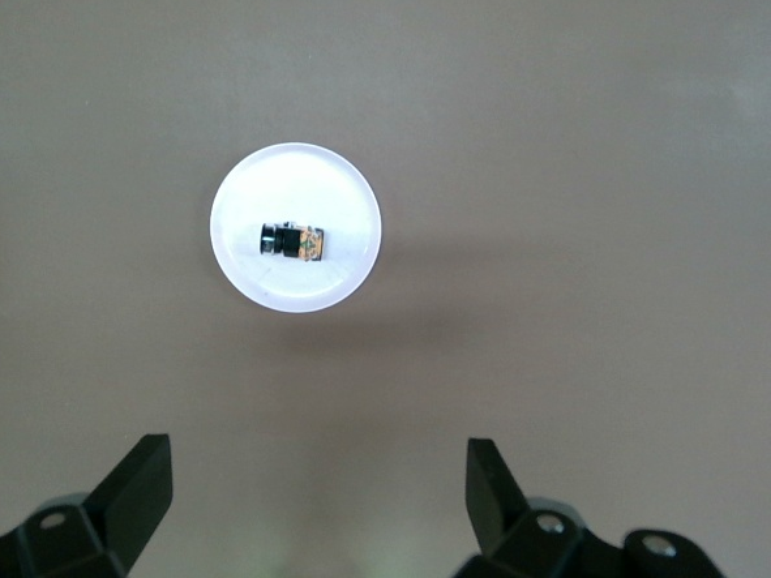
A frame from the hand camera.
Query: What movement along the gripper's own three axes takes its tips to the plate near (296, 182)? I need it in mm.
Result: 51 mm left / 107 mm up / 403 mm forward.
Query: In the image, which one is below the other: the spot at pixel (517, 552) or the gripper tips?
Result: The spot at pixel (517, 552).
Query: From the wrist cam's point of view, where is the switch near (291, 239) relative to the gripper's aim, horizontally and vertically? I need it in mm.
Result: 55 mm left / 45 mm up.
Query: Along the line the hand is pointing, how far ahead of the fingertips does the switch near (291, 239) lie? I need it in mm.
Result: Roughly 380 mm.
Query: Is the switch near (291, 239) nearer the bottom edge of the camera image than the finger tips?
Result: No.
